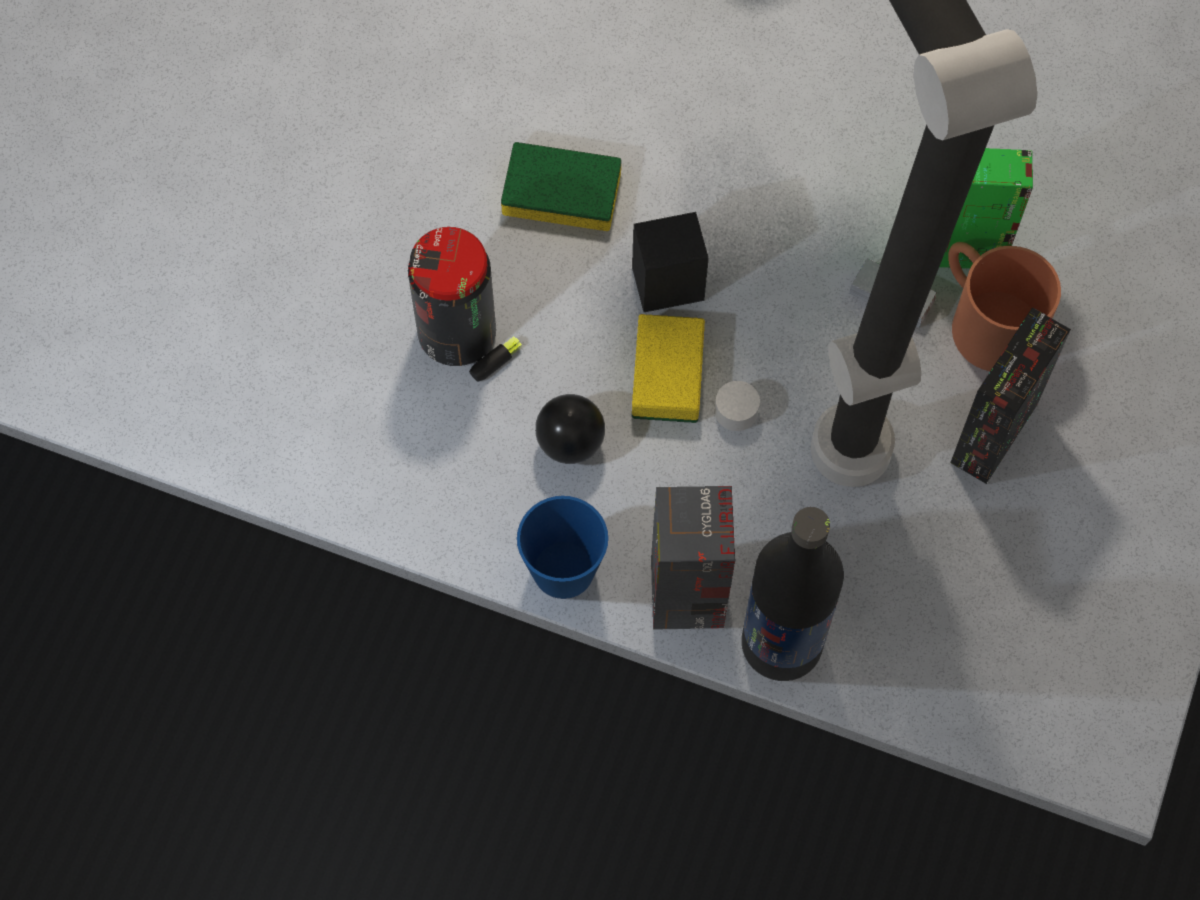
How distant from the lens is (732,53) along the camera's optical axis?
7.666 ft

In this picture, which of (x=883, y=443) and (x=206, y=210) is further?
(x=206, y=210)

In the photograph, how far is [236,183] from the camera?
7.459 feet

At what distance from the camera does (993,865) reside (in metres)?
2.621

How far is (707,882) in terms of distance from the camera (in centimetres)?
261.2

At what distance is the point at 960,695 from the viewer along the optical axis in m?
2.064

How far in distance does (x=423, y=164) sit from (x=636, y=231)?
26.5 centimetres

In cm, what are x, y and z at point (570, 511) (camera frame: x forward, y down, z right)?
(206.8, 5.7, -2.7)

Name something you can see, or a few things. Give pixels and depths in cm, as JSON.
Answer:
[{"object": "box", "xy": [1009, 395], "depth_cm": 200.0}, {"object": "cup", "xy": [562, 544], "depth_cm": 211.7}]

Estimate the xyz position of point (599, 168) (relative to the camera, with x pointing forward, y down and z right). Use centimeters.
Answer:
(225.0, -28.2, -0.1)

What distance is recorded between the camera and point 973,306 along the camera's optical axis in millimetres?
2116

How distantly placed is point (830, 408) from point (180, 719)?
974 mm

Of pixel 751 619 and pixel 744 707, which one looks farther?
pixel 744 707

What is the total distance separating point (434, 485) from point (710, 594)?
1.012 feet

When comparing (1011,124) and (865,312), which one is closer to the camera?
(865,312)

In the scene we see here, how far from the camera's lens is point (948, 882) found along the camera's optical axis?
261.3 cm

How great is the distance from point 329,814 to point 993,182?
1.111 m

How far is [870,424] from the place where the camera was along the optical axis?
2048mm
